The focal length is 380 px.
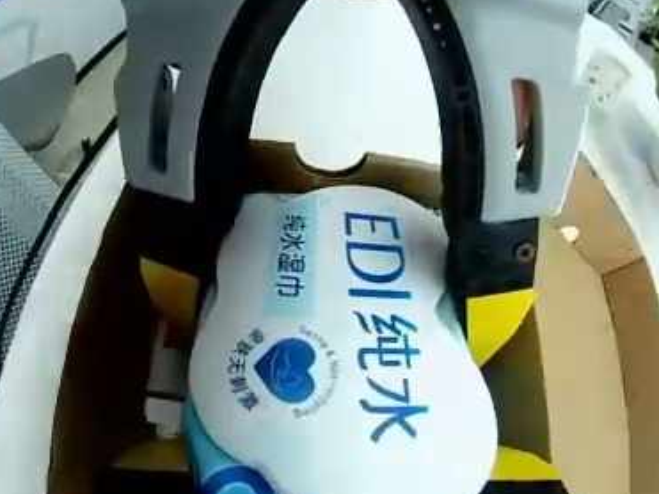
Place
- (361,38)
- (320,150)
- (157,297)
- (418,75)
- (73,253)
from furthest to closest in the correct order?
(361,38)
(418,75)
(320,150)
(73,253)
(157,297)

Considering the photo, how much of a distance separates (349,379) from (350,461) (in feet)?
0.061

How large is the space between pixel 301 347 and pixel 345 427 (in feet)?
0.070

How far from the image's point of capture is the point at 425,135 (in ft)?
0.992

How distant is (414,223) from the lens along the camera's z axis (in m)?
0.116

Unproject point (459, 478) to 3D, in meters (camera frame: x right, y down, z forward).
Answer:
(0.028, 0.049, 0.066)

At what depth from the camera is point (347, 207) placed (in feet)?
0.383

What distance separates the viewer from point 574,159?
2.70 inches

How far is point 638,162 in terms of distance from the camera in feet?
1.248

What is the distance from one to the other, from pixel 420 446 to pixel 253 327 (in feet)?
0.155

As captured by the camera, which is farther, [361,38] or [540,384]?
[361,38]

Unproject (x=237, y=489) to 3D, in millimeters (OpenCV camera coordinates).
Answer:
(-20, 52, 67)

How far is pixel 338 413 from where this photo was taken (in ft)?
0.241

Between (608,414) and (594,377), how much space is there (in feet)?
0.109

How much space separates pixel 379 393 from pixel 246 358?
31 mm

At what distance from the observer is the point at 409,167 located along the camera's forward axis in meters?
0.150

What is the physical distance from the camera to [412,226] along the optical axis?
11.5 centimetres

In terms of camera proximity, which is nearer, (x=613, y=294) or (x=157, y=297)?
(x=157, y=297)

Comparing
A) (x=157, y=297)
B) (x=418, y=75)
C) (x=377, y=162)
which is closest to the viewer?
(x=157, y=297)

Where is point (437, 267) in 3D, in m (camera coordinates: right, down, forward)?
(0.032, 0.006, 0.106)

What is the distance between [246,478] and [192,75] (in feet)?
0.287

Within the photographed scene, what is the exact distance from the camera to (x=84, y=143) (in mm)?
1310

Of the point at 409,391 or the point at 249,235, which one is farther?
the point at 249,235
